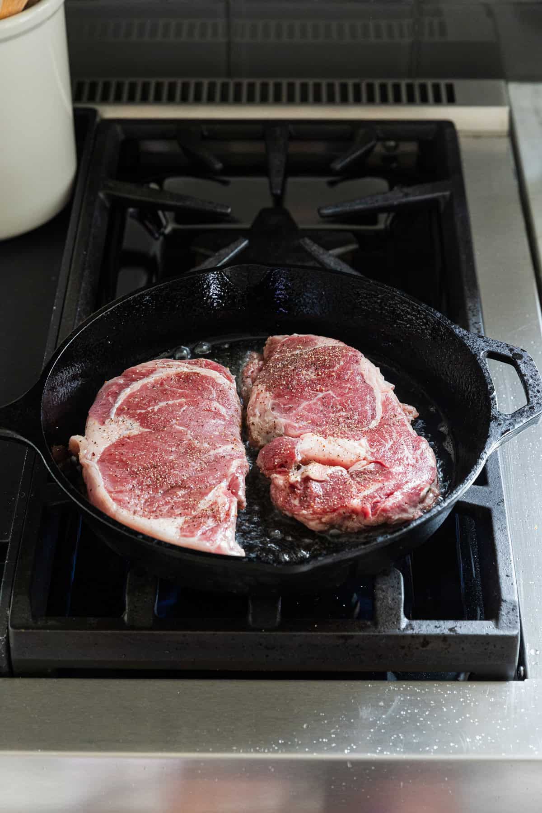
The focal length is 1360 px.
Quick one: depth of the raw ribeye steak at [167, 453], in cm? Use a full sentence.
Measured from the camera, the raw ribeye steak at [167, 453] is 96.7 cm away.
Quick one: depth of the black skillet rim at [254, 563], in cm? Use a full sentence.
Measured from the camera, the black skillet rim at [254, 563] is 83.3 cm away.
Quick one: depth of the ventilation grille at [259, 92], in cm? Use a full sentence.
Measured from the camera, the ventilation grille at [259, 92] is 126.6 cm away.
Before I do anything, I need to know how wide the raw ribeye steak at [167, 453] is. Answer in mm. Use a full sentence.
The breadth of the raw ribeye steak at [167, 453] is about 116 mm.
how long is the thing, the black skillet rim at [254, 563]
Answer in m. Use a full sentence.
The physical length of the black skillet rim at [254, 563] comes to roughly 0.284 m.
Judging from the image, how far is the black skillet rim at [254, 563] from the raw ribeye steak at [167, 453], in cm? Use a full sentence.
The estimated distance from the raw ribeye steak at [167, 453] to the black skillet rim at [254, 563] is 16.1 cm.
